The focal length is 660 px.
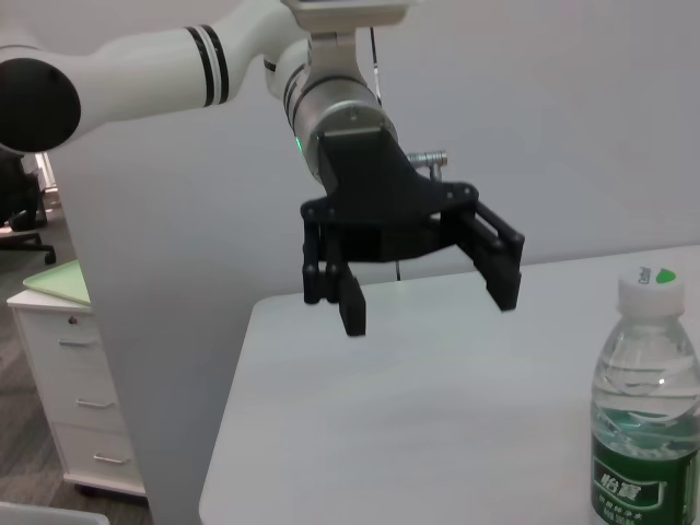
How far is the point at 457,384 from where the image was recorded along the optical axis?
606mm

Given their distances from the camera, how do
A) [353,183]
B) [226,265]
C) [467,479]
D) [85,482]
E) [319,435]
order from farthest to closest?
[85,482]
[226,265]
[319,435]
[467,479]
[353,183]

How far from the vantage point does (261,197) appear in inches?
32.64

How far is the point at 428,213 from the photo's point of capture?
37.3 cm

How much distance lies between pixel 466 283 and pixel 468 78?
24.7 centimetres

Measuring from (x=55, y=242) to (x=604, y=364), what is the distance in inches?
119.66

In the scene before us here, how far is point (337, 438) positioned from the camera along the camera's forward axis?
0.55m

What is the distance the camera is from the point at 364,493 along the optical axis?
481 mm

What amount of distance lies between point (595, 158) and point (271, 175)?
1.308ft

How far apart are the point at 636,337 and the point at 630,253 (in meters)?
0.55

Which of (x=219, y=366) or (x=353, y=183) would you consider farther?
(x=219, y=366)

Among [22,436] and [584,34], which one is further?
[22,436]

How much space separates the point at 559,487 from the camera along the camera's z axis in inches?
18.34

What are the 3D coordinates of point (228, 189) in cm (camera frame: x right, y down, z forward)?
(-16.1, -9.3, 82.4)

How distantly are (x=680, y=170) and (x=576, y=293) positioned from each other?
0.22 metres

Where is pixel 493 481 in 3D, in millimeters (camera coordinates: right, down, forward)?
(98, 156, 478)

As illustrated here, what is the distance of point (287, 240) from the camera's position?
0.85 metres

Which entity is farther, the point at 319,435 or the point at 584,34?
the point at 584,34

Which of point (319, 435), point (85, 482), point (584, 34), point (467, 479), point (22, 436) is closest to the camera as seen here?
point (467, 479)

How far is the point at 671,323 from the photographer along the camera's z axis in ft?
1.14

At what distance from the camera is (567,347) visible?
25.53 inches

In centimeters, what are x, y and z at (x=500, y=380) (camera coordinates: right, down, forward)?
(13.0, 10.6, 60.6)

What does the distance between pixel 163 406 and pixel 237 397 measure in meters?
0.35
